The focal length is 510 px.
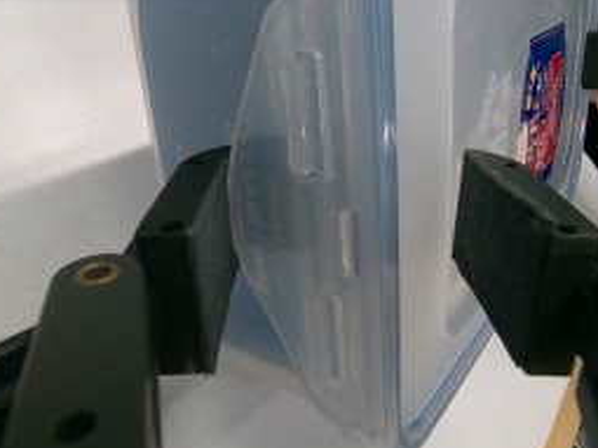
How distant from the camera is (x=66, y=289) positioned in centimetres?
7.3

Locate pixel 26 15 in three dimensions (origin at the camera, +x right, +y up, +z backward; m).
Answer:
(-0.093, 0.072, -0.174)

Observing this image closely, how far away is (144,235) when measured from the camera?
80 millimetres

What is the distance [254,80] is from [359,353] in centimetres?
6.1

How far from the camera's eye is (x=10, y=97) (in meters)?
0.157

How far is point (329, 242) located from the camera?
10.2 cm

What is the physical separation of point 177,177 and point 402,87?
0.156 ft

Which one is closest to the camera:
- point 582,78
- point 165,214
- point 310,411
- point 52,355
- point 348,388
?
point 52,355

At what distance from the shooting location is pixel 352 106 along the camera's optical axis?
93 mm

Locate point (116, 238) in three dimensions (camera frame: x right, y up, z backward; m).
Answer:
(-0.055, -0.004, -0.156)

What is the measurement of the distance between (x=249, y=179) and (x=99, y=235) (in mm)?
69

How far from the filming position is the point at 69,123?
16.4cm

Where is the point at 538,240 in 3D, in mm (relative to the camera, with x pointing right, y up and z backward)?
(38, -3, -80)

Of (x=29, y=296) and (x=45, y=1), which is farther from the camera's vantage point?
(x=45, y=1)

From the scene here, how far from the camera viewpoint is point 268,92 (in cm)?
9.8

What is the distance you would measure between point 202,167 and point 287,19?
0.033m

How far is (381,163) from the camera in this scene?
0.096 metres

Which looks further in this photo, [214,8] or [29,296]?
[29,296]

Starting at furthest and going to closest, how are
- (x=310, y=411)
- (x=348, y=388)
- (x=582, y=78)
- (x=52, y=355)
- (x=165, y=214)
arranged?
(x=582, y=78)
(x=310, y=411)
(x=348, y=388)
(x=165, y=214)
(x=52, y=355)

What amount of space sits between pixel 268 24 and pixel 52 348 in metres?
0.066

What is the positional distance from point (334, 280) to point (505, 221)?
35 millimetres

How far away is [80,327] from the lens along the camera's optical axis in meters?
0.066

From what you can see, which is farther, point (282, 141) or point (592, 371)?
point (282, 141)
